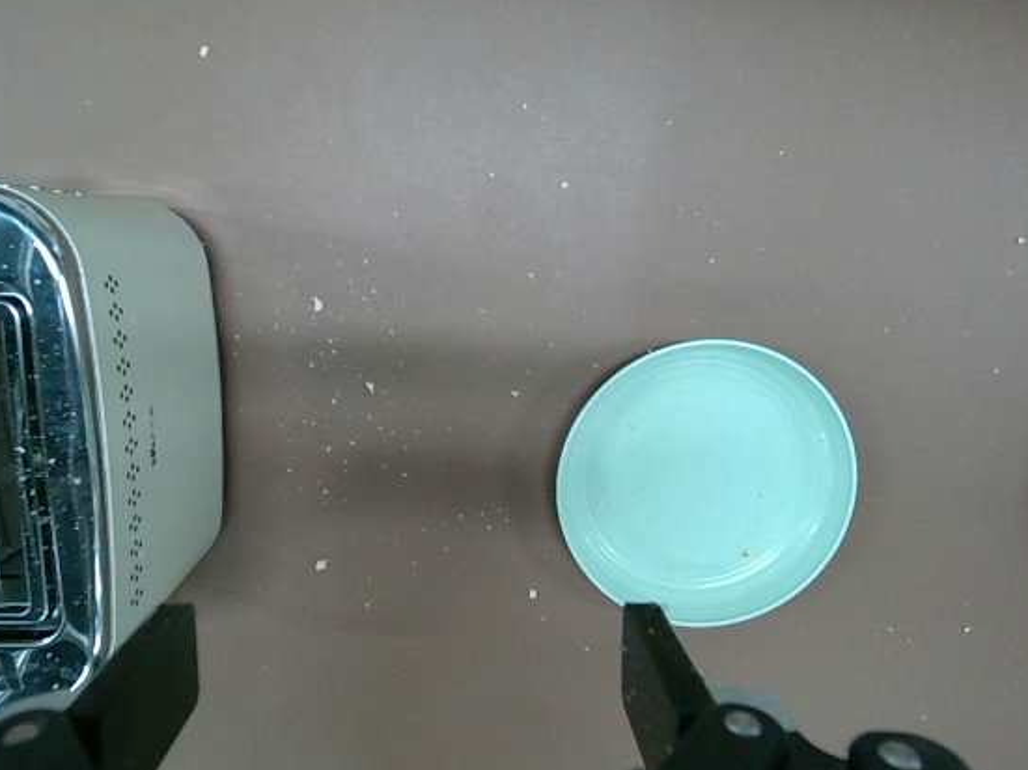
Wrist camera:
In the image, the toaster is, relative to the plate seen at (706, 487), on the left.
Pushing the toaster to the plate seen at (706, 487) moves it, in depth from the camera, farther
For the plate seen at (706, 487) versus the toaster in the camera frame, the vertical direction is down.
